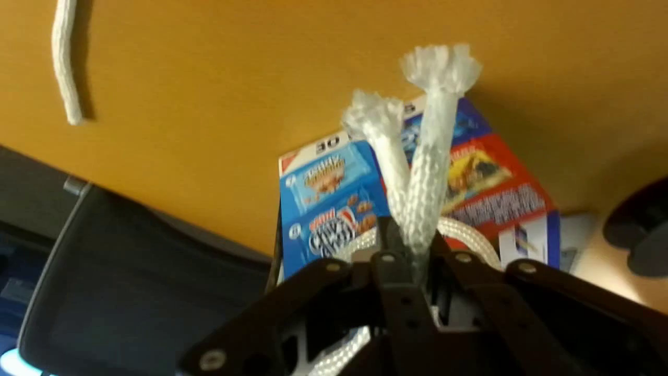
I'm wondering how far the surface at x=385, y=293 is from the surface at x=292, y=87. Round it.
38 cm or so.
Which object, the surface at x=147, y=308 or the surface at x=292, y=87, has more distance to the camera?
the surface at x=147, y=308
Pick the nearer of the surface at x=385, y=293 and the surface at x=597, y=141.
It's the surface at x=385, y=293.
